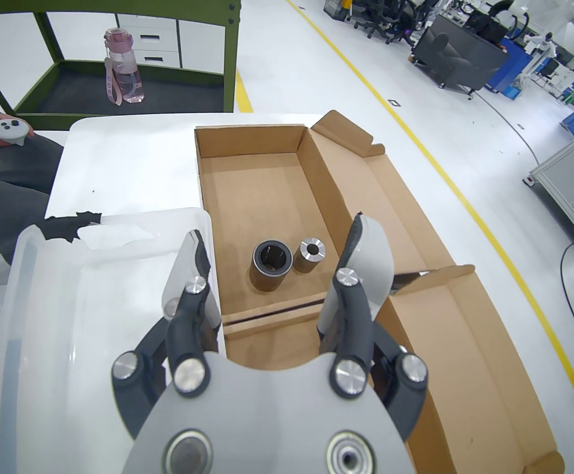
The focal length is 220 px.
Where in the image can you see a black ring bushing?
(268, 265)

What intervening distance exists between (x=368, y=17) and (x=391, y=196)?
4537mm

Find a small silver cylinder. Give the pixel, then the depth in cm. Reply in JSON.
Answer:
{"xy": [310, 254], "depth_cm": 30.5}

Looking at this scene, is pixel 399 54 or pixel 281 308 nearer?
pixel 281 308

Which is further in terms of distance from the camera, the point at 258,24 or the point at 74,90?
the point at 258,24

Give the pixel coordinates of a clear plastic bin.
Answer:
(90,278)

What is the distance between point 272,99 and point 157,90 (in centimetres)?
106.4

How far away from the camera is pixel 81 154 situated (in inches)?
15.01

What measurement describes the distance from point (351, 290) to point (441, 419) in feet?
0.911

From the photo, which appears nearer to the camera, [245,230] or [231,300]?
[231,300]

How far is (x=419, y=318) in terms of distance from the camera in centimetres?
28.5

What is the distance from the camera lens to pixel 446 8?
277.9cm

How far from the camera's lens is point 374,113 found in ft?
6.074

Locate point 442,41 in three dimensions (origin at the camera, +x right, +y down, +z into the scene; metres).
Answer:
(2.038, -2.336, 2.403)

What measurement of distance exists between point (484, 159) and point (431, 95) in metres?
1.042

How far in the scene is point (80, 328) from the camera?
0.839ft

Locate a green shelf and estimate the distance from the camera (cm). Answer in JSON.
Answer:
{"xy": [135, 89], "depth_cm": 72.4}

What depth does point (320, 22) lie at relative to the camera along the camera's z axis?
2.899 metres

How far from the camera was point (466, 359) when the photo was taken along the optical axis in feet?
0.983

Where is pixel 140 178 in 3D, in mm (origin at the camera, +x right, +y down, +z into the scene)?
(-250, -89, 380)

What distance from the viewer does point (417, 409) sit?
2.39 inches
